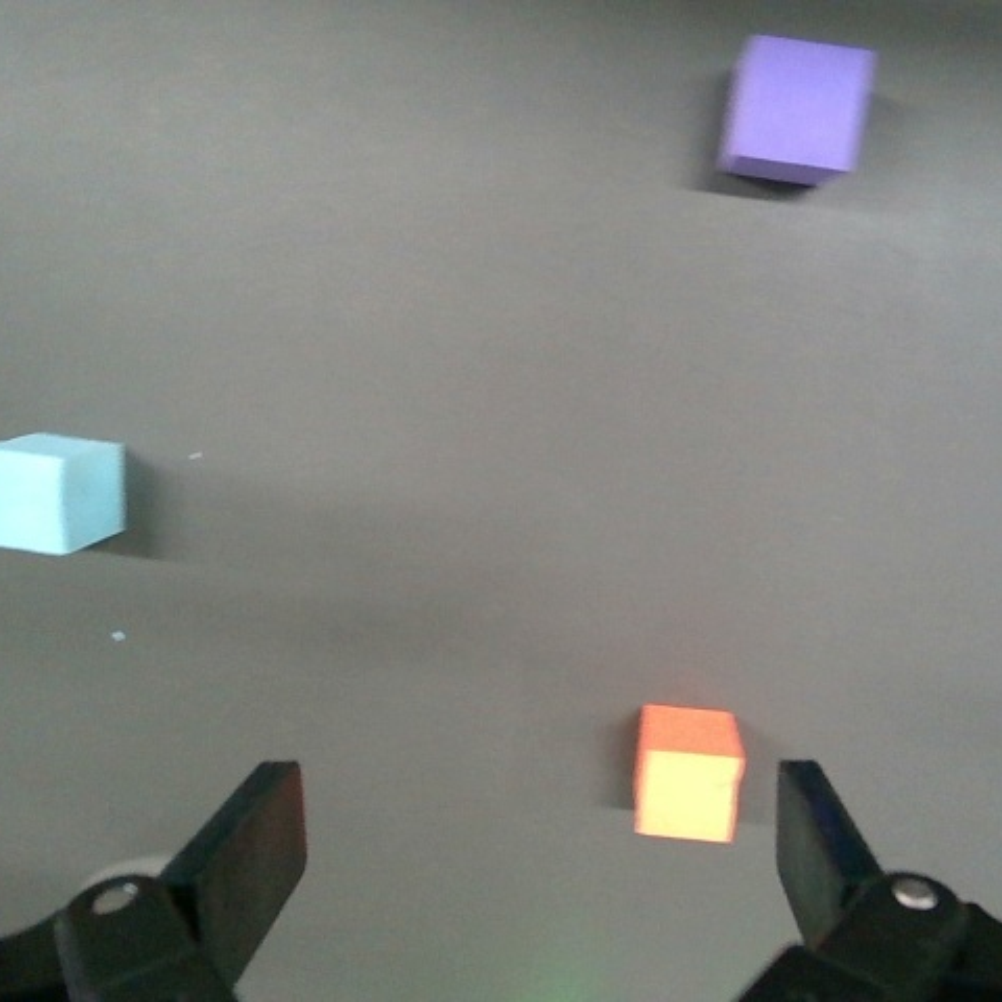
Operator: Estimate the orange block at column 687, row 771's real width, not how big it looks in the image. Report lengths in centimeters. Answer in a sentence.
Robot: To grasp the orange block at column 687, row 771, the gripper must open about 7 centimeters.
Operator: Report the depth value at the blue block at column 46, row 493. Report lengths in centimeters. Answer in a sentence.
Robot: Along the camera's viewing axis, the blue block at column 46, row 493 is 49 centimeters out.
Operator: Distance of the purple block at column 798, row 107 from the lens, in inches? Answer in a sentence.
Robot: Measured from the camera, the purple block at column 798, row 107 is 17 inches away.
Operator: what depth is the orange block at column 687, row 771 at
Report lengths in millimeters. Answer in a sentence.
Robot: The orange block at column 687, row 771 sits 521 millimeters from the camera.
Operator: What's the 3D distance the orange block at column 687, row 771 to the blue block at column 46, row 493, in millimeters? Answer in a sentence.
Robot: The blue block at column 46, row 493 lies at a distance from the orange block at column 687, row 771 of about 437 millimeters.
